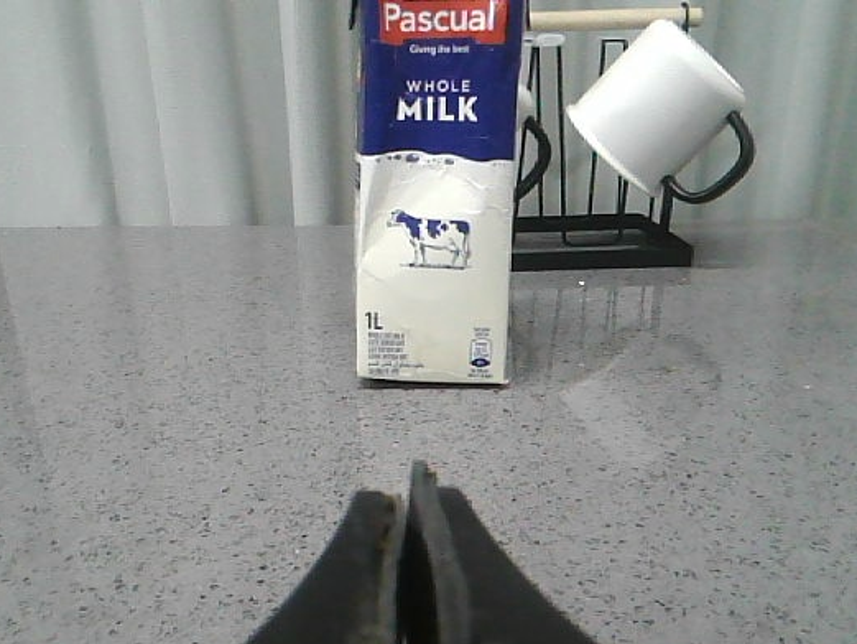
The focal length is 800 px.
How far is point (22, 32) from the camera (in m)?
0.728
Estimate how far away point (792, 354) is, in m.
0.435
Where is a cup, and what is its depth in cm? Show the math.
Location: (655, 107)
Endpoints: (614, 65), (735, 184)
Span in the image = √((735 − 614)² + (184 − 65)²) = 170 px
Physical span ≈ 11.4 cm
Distance from the camera = focal length × physical span ÷ span in the image = 800 × 11.4 ÷ 170 = 53.6 cm
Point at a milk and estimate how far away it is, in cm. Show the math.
Location: (440, 61)
Endpoints: (359, 188), (512, 192)
Span in the image = √((512 − 359)² + (192 − 188)²) = 153 px
Physical span ≈ 6.9 cm
Distance from the camera = focal length × physical span ÷ span in the image = 800 × 6.9 ÷ 153 = 36.1 cm
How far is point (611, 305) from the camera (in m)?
0.521
